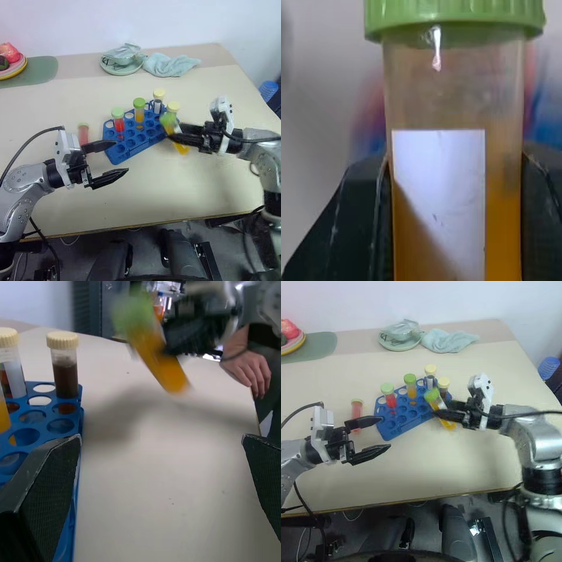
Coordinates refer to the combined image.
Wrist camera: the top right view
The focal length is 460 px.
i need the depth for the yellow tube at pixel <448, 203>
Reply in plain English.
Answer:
The yellow tube at pixel <448, 203> sits about 77 millimeters away.
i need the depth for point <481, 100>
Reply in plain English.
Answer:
Point <481, 100> sits about 77 millimeters away.
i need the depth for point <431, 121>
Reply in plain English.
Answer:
Point <431, 121> sits about 77 millimeters away.
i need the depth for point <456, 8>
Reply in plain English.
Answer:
Point <456, 8> sits about 73 millimeters away.
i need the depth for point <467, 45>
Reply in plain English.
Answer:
Point <467, 45> sits about 76 millimeters away.
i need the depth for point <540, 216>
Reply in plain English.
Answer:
Point <540, 216> sits about 78 millimeters away.
